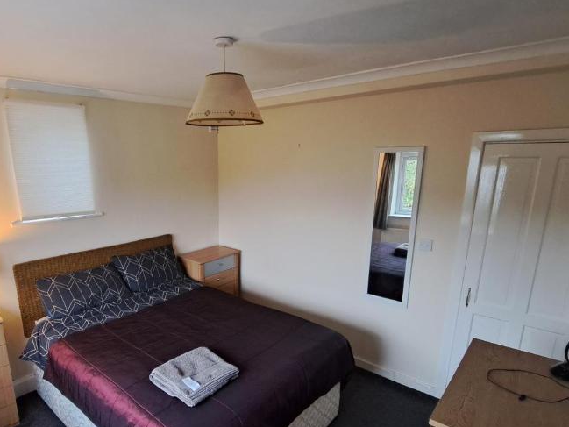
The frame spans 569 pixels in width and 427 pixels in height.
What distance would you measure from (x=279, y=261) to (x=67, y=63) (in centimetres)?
245

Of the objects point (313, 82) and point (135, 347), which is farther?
point (313, 82)

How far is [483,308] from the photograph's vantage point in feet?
9.21

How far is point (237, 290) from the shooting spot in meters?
4.17

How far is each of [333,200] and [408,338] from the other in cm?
128

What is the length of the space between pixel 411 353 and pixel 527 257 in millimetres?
1094

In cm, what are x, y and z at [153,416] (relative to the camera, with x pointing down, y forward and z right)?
(98, 171, -63)

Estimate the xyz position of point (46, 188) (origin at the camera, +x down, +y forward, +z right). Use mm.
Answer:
(-195, 2782, -1852)

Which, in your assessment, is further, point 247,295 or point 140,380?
point 247,295

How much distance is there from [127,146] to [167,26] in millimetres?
1772

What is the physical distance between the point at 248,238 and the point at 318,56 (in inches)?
84.3

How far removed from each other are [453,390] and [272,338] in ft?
3.84

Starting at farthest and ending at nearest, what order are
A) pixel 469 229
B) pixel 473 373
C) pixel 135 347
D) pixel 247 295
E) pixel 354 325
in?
pixel 247 295, pixel 354 325, pixel 469 229, pixel 135 347, pixel 473 373

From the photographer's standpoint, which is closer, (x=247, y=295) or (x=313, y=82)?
(x=313, y=82)

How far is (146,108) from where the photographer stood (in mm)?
3488

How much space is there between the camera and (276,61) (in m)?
2.49

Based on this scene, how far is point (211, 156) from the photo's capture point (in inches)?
165

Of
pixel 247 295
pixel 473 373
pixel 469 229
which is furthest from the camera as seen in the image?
pixel 247 295

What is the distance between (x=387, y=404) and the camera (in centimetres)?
293

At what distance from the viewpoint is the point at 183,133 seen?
3.84 meters

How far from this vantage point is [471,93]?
275 cm

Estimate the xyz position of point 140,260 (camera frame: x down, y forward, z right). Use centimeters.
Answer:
(43, 331, -131)

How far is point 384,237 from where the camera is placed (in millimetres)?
3197
